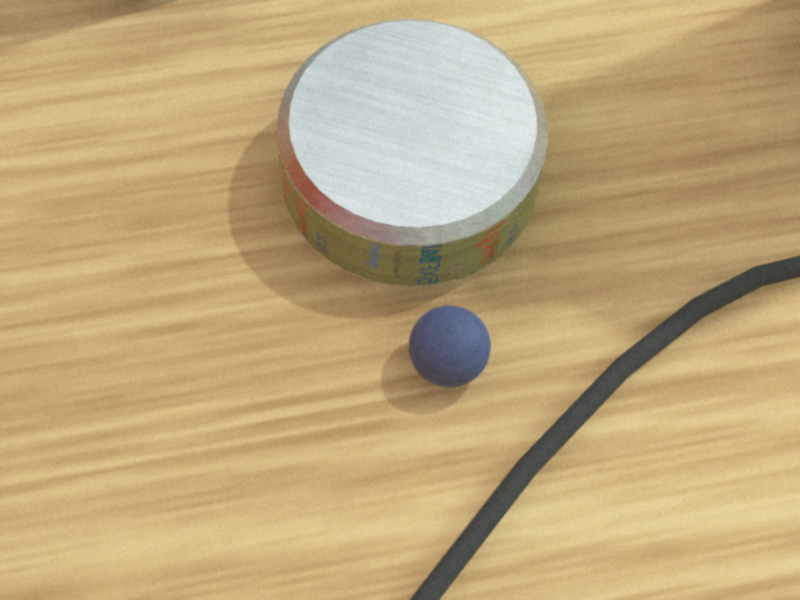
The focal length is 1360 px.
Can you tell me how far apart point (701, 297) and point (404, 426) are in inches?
4.05

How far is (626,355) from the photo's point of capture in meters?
0.42

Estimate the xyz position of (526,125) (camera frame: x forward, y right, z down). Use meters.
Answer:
(0.421, 0.039, -0.054)

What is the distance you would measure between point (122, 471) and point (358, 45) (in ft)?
0.50

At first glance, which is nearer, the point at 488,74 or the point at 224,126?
the point at 488,74

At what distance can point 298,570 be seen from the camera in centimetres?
39.1

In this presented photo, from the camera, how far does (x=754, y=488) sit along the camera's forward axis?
406 mm

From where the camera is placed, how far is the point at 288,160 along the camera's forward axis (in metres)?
0.41

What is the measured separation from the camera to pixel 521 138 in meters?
0.42

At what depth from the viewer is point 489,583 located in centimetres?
39.1

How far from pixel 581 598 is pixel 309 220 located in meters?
0.14

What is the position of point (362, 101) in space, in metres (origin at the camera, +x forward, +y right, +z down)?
(0.423, -0.012, -0.062)

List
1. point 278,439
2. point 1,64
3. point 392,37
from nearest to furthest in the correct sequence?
point 278,439, point 392,37, point 1,64

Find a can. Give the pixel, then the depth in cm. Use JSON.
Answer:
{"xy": [411, 151], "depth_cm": 41.5}

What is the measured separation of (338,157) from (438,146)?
0.03m

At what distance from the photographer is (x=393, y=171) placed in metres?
0.41

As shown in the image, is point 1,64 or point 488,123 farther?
point 1,64

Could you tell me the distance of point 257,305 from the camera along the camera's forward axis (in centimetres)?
42.9
